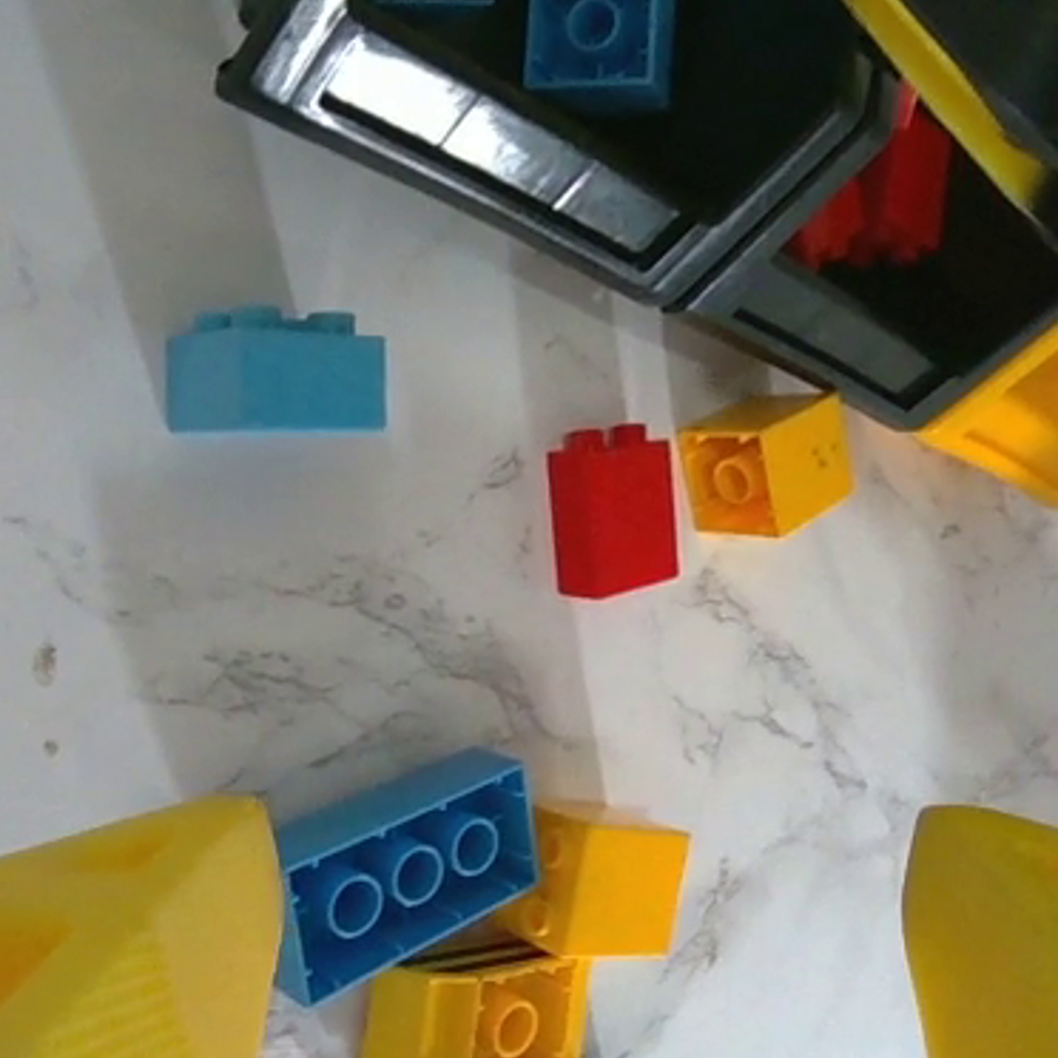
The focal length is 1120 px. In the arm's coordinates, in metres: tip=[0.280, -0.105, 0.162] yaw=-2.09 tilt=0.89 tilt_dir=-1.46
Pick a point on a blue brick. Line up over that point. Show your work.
Blue brick: pixel (419, 857)
Spot straight below the gripper: (11, 646)
Gap right in the picture ~ 0.080 m
Gap up in the picture ~ -0.052 m
Picture right, in the arm's axes = (cos(yaw), sin(yaw)) = (cos(-2.09), sin(-2.09)) = (-0.496, -0.868)
Picture up, in the arm's axes = (-sin(yaw), cos(yaw)) = (0.868, -0.496)
Move = gap right * picture right + gap up * picture up = 0.080 * (-0.496, -0.868) + (-0.052) * (0.868, -0.496) = (-0.085, -0.044) m
New position = tip + move = (0.280, -0.105) + (-0.085, -0.044) = (0.195, -0.149) m
Distance to move = sqrt((-0.085)**2 + (-0.044)**2) = 0.096 m
Lined up already (within 0.02 m)? 0.096 >= 0.02, so no
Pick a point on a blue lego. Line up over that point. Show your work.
Blue lego: pixel (254, 368)
Spot straight below the gripper: (11, 646)
Gap right in the picture ~ 0.032 m
Gap up in the picture ~ 0.051 m
Picture right, in the arm's axes = (cos(yaw), sin(yaw)) = (cos(-2.09), sin(-2.09)) = (-0.496, -0.868)
Picture up, in the arm's axes = (-sin(yaw), cos(yaw)) = (0.868, -0.496)
Move = gap right * picture right + gap up * picture up = 0.032 * (-0.496, -0.868) + 0.051 * (0.868, -0.496) = (0.028, -0.053) m
New position = tip + move = (0.280, -0.105) + (0.028, -0.053) = (0.308, -0.158) m
Distance to move = sqrt(0.028**2 + (-0.053)**2) = 0.060 m
Lined up already (within 0.02 m)? 0.060 >= 0.02, so no
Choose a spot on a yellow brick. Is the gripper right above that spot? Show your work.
Yellow brick: pixel (607, 900)
Spot straight below the gripper: (11, 646)
Gap right in the picture ~ 0.124 m
Gap up in the picture ~ -0.070 m
Picture right, in the arm's axes = (cos(yaw), sin(yaw)) = (cos(-2.09), sin(-2.09)) = (-0.496, -0.868)
Picture up, in the arm's axes = (-sin(yaw), cos(yaw)) = (0.868, -0.496)
Move = gap right * picture right + gap up * picture up = 0.124 * (-0.496, -0.868) + (-0.070) * (0.868, -0.496) = (-0.122, -0.073) m
New position = tip + move = (0.280, -0.105) + (-0.122, -0.073) = (0.158, -0.178) m
Distance to move = sqrt((-0.122)**2 + (-0.073)**2) = 0.142 m
Lined up (within 0.02 m)? 0.142 >= 0.02, so no
